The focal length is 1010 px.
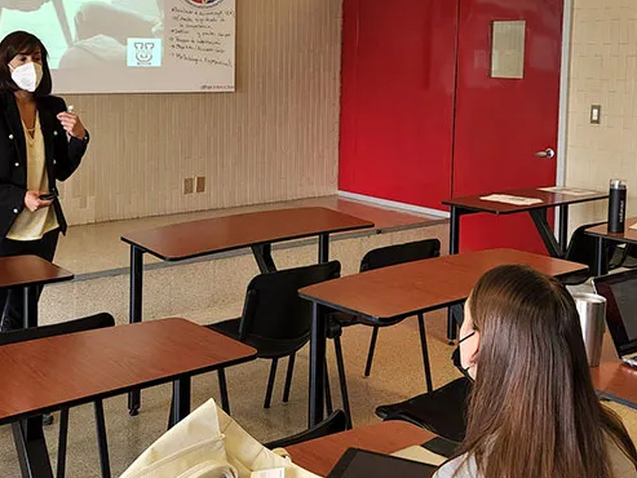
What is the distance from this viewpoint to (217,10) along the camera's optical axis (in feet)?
24.5

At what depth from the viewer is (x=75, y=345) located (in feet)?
8.88

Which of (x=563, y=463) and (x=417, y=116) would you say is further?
(x=417, y=116)

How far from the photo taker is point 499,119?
7058mm

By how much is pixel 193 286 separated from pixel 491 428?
13.9 ft

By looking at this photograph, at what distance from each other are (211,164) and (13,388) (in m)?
5.37

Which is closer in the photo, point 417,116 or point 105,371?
point 105,371

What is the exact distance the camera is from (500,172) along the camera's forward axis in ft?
23.3

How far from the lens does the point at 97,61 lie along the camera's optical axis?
273 inches

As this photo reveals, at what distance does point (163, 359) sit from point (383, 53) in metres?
5.76

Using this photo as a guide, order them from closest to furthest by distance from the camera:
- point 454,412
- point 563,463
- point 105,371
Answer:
point 563,463 < point 105,371 < point 454,412

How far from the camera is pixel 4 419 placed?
216 centimetres

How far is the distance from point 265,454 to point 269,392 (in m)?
2.71

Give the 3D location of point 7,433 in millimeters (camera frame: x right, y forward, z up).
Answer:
(-1222, 3959, -764)

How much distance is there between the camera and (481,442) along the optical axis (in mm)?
1439

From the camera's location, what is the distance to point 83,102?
692cm

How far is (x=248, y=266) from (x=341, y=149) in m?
2.87

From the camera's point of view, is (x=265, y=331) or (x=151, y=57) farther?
(x=151, y=57)

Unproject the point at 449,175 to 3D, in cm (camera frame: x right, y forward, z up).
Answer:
(97, 752, 48)

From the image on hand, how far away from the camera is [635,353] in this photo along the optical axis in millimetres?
2687

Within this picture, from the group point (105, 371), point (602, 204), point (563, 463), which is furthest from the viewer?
point (602, 204)

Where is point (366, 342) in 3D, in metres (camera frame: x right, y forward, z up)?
(0.25, 5.26, -0.54)

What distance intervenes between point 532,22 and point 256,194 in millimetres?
2549
